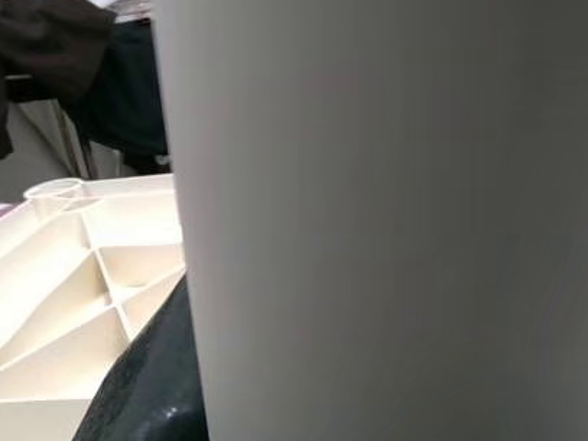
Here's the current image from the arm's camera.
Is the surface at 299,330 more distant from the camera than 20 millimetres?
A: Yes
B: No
A
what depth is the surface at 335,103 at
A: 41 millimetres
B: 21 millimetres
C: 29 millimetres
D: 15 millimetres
A
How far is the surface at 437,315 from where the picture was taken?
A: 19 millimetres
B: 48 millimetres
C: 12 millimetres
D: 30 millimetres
B
